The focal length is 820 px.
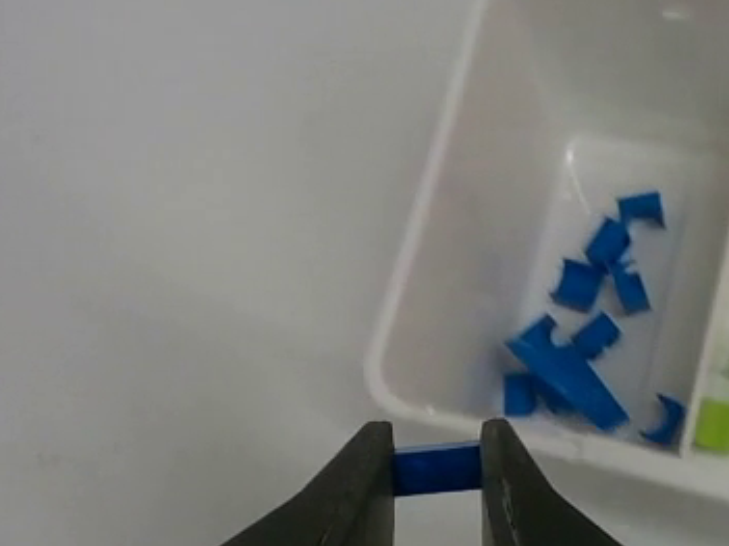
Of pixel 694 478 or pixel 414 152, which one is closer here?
pixel 694 478

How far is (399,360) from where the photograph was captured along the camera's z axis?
240mm

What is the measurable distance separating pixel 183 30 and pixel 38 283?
0.14 metres

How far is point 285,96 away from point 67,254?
13.1 cm

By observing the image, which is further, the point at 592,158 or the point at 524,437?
the point at 592,158

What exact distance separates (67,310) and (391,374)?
225mm

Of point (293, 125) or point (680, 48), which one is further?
point (293, 125)

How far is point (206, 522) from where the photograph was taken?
0.34 m

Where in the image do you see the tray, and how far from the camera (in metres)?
(416, 320), 0.245 metres

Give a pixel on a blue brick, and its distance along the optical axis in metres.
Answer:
[437,470], 0.141 metres

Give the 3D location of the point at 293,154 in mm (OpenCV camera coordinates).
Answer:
(-31, -53, 381)

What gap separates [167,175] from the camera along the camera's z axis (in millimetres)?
406

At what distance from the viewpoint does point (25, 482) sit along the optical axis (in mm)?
384

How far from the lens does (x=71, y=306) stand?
40.5 cm

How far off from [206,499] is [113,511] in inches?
1.82

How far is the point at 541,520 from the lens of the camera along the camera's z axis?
0.302 feet

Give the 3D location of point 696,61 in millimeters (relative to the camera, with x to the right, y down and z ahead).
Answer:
(106, -68, 256)

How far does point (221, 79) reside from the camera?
0.41 metres

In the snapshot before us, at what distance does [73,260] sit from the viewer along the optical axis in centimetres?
41.3
